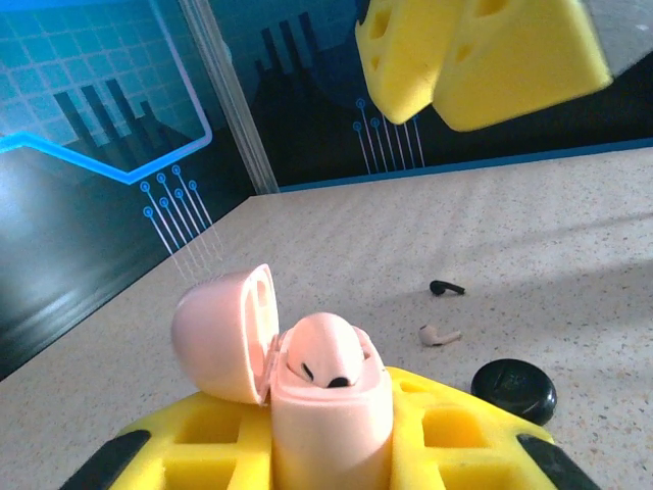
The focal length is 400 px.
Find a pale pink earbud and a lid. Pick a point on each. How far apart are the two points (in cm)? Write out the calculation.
Pale pink earbud: pixel (324, 351), depth: about 6.3 cm
Lid: pixel (225, 322), depth: about 5.9 cm
Difference across the image: about 1.6 cm
Depth difference = 6.3 - 5.9 = 0.4 cm
Total distance = sqrt(difference across the image^2 + depth difference^2) = sqrt(1.6^2 + 0.4^2) = 1.6 cm
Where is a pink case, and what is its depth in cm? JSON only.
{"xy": [332, 433], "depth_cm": 5.6}
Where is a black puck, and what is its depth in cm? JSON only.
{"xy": [513, 385], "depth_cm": 24.3}
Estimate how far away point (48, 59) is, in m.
0.555
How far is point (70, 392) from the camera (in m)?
0.422
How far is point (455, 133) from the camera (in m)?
0.669
